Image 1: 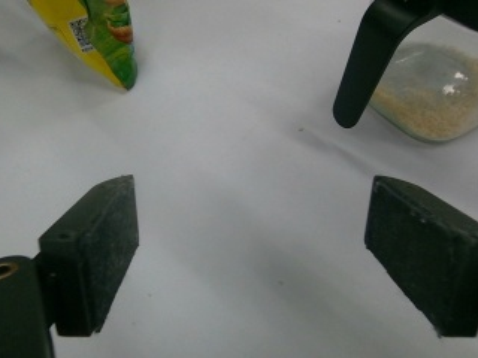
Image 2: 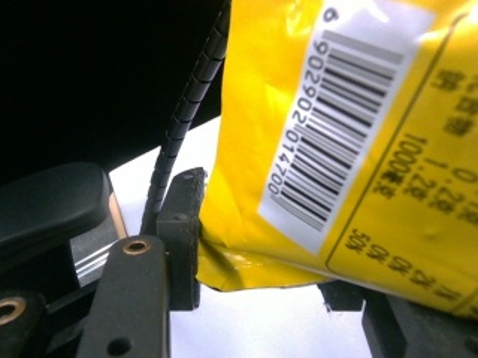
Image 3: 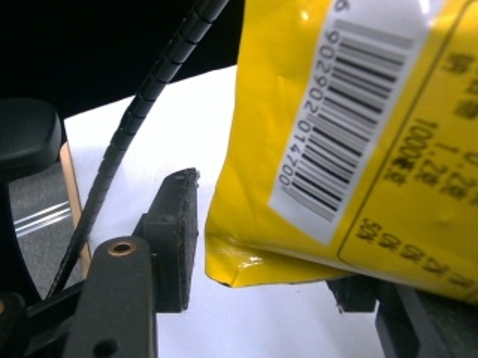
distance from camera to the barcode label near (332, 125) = 5.5 centimeters
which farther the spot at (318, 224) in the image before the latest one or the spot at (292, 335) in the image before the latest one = the spot at (292, 335) in the image before the latest one
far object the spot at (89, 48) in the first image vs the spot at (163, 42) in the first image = the spot at (163, 42) in the first image
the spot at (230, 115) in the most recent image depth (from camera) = 32.5 centimeters
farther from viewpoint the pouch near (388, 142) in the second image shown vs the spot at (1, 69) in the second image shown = the spot at (1, 69) in the second image shown
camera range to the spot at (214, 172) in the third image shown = 27.0 centimeters
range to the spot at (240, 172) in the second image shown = 6.9 centimeters
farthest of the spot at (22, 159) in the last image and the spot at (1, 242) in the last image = the spot at (1, 242) in the last image
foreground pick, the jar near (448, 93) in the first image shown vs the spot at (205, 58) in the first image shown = the jar near (448, 93) in the first image shown
